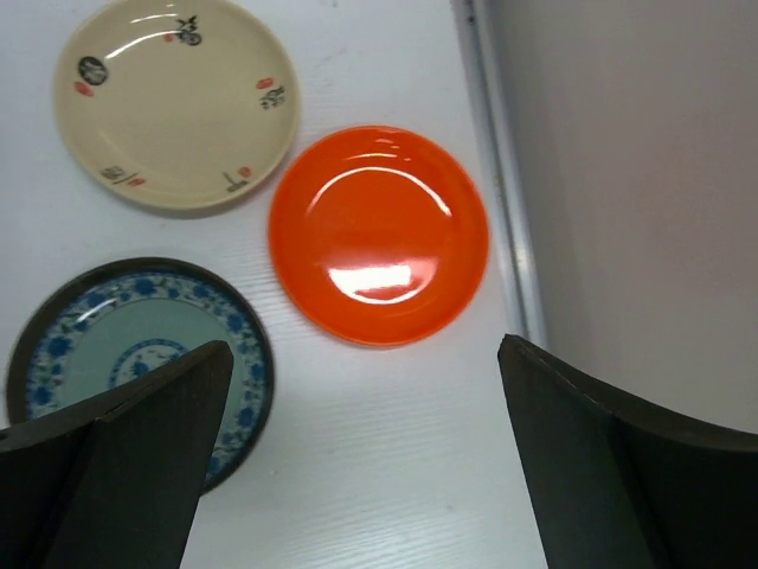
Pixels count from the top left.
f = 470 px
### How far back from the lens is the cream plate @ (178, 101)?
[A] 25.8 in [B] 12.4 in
[B]

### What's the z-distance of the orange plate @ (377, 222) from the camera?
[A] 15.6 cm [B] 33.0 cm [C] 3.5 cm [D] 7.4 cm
[B]

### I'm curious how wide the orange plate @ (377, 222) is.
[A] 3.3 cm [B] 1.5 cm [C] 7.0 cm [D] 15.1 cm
[D]

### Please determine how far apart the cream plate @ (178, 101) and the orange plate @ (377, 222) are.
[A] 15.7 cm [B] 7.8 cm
[A]

